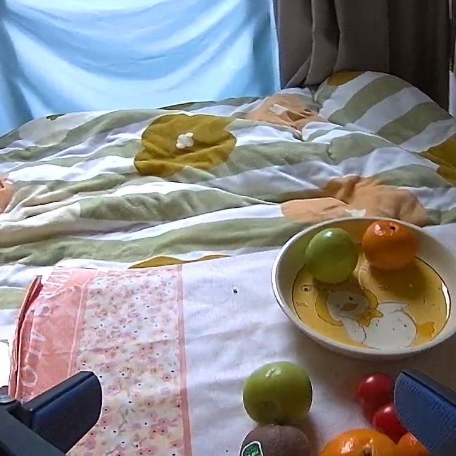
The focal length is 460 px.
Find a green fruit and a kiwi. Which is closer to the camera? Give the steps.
Green fruit: pixel (276, 388), depth ≈ 33.2 cm
Kiwi: pixel (276, 455), depth ≈ 29.4 cm
Depths: 29.4 < 33.2
Closer to the camera: kiwi
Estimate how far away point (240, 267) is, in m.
0.516
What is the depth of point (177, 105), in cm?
142.1
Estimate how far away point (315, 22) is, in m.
1.199
